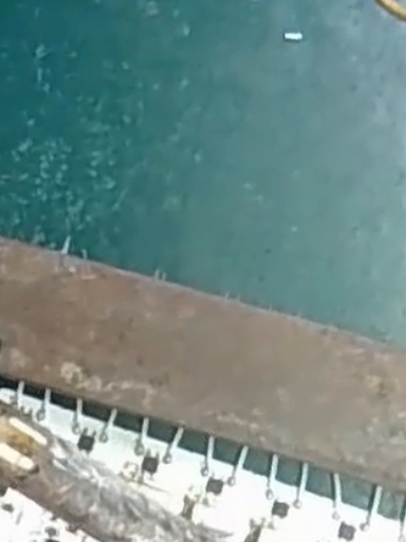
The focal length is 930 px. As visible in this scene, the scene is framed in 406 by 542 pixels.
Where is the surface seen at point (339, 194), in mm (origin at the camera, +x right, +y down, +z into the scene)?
(38, -22, 266)

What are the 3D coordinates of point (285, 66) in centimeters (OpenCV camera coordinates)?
(2.4, -6.0, 27.0)

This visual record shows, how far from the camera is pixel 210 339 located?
241mm

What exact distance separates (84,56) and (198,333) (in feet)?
0.291

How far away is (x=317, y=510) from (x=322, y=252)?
6.9 cm

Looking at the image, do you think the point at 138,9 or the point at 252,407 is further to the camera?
the point at 138,9

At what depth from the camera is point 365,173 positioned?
26.7 cm

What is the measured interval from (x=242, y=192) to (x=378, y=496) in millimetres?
89

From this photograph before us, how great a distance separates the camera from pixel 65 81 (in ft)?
0.869

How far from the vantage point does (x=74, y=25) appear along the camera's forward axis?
0.267 m

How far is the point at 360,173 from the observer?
0.267m

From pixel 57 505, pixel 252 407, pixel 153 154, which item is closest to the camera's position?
pixel 57 505

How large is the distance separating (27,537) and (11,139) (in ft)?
0.357

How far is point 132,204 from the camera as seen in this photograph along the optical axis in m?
0.262

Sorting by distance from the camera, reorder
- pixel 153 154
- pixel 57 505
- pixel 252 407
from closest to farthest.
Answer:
pixel 57 505, pixel 252 407, pixel 153 154

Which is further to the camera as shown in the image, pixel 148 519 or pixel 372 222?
pixel 372 222

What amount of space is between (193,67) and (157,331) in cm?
8.0

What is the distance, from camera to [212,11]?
0.271m

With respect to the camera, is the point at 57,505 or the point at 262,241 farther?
the point at 262,241

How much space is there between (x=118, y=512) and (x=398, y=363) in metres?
0.091

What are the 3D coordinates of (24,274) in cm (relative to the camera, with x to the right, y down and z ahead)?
(-4.7, 0.1, 24.2)

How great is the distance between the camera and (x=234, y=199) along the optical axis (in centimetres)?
26.3

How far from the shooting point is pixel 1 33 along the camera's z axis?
267 mm
